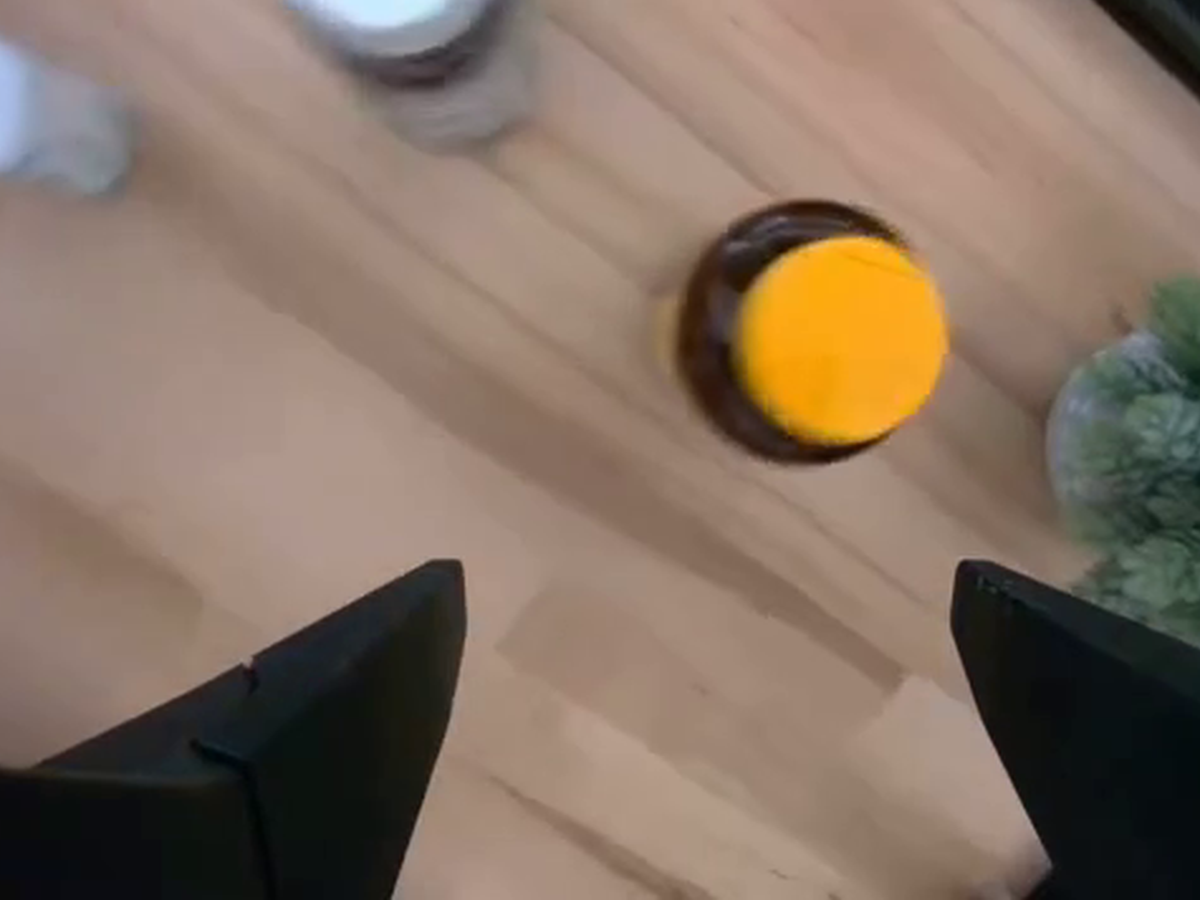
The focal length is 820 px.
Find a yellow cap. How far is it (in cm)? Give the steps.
Position in the image: (822, 337)
Edge pixels: (736, 341), (946, 341)
Size in pixels = 946 − 736 = 210 px
Actual size ≈ 4.9 cm
Distance = focal length × actual size ÷ size in pixels = 820 × 4.9 ÷ 210 = 19.1 cm
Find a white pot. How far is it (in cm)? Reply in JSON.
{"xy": [1077, 453], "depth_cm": 26.4}
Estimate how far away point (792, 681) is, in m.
0.349
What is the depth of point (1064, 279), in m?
0.327
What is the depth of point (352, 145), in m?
0.301
